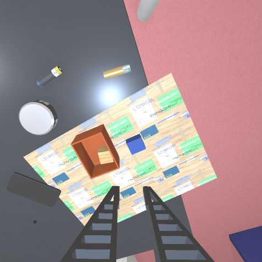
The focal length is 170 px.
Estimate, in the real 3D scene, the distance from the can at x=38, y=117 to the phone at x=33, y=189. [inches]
Roughly 9.7 inches in a straight line.

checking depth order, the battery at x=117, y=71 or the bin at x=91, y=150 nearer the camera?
The battery is the nearer one.

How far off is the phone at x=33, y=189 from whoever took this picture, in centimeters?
Maybe 50.2 centimeters.

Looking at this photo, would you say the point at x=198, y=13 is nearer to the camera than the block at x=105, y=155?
No.

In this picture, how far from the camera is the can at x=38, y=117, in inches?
Somewhere near 15.8 inches.

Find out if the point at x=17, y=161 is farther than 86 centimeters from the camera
No.

